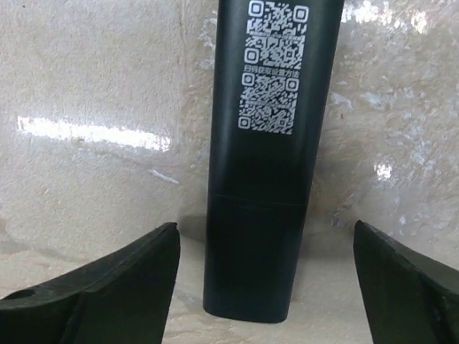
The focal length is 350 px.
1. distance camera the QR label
115 mm.
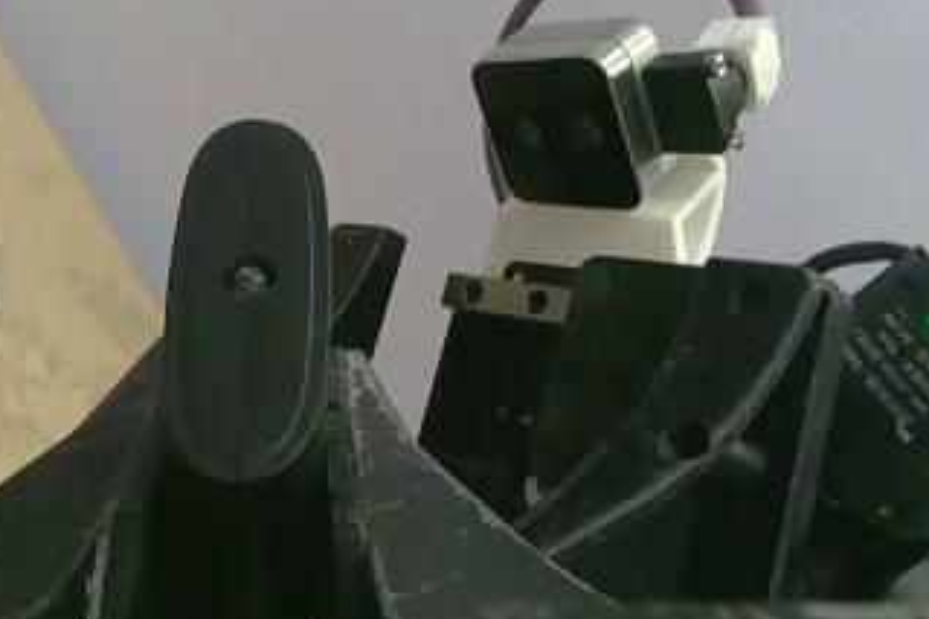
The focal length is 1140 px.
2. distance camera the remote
101 mm.
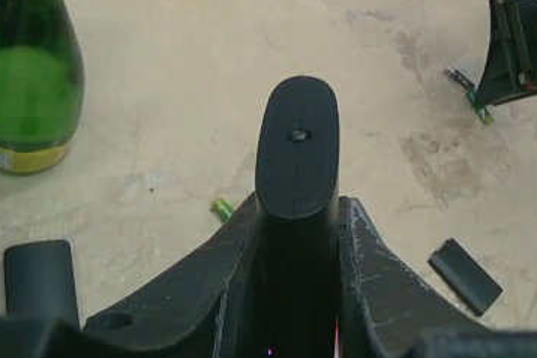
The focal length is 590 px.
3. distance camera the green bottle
318 mm.
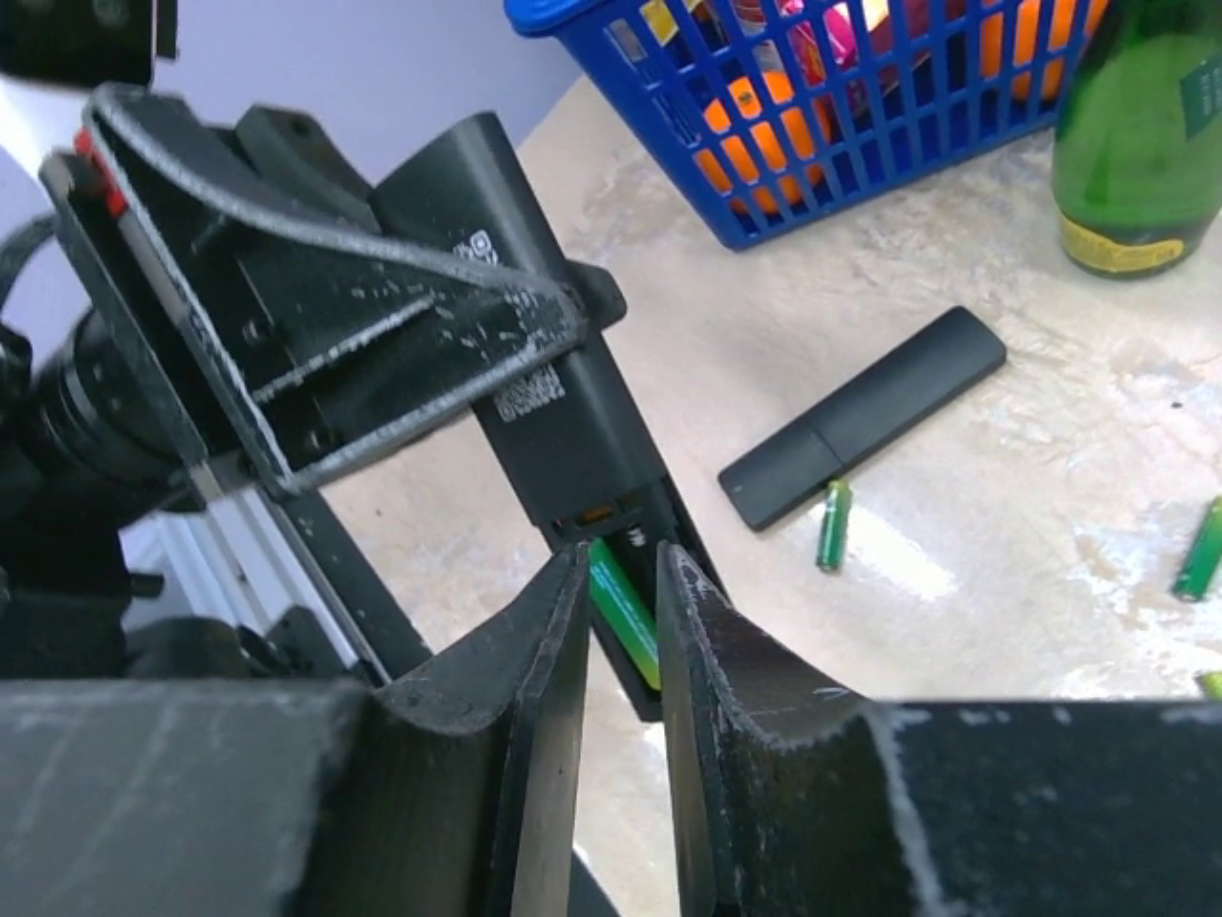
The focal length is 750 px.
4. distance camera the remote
172 mm.
